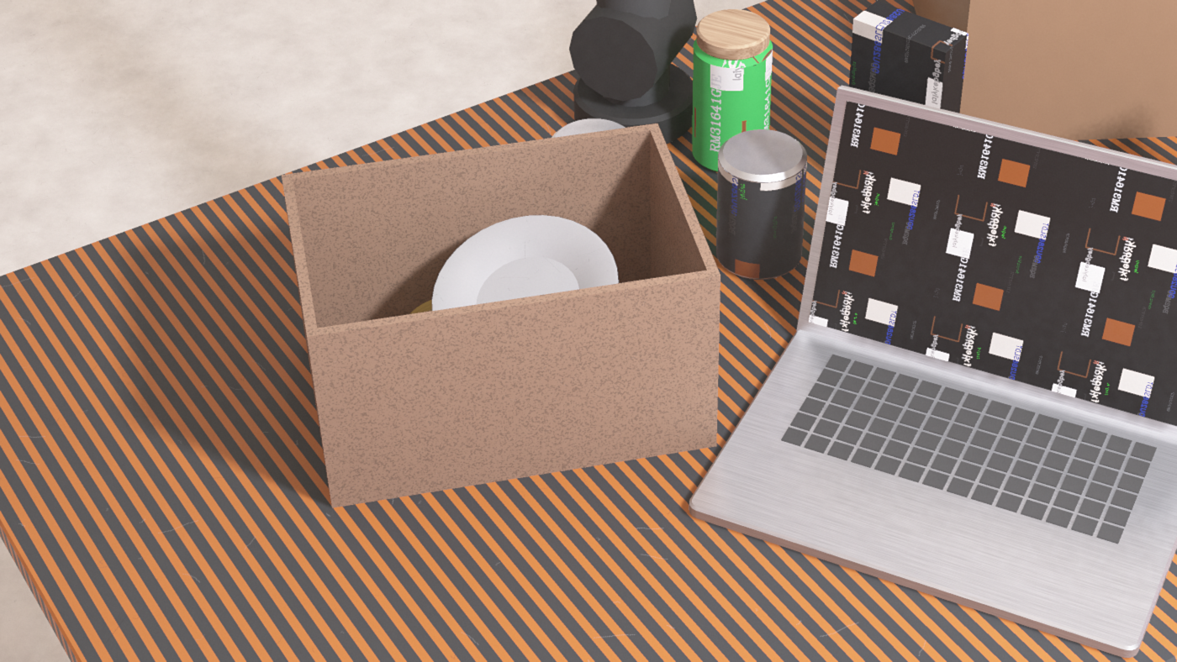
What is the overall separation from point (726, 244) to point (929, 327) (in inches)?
7.93

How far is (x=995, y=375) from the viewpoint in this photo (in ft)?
5.314

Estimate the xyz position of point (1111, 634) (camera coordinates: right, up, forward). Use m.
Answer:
(0.362, -0.211, 1.422)

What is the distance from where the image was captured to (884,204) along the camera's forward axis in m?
1.612

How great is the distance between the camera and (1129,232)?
5.037 ft

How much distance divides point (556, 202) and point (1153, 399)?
492 mm

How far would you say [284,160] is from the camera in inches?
117.14

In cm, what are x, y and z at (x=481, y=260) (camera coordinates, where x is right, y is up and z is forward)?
(-8.4, 5.6, 161.6)

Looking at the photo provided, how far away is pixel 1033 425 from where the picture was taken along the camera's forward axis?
1.585 m

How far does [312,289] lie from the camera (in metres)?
1.660

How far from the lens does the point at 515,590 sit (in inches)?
58.40

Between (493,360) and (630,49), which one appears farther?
(630,49)

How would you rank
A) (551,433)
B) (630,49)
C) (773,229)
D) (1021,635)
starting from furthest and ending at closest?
1. (630,49)
2. (773,229)
3. (551,433)
4. (1021,635)

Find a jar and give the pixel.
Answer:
[729, 81]

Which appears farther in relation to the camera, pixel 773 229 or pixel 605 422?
pixel 773 229

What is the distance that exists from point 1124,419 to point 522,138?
63.4 centimetres

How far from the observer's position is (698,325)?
4.957 feet

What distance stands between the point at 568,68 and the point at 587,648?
1.817 meters
